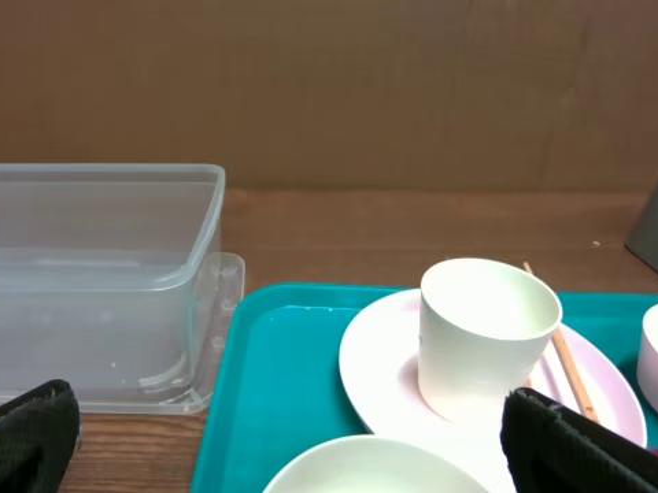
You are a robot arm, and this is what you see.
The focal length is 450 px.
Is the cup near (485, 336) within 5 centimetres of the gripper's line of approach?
No.
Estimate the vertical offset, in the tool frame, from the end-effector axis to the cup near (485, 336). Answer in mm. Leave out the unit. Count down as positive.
68
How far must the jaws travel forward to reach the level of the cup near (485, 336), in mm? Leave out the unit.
113
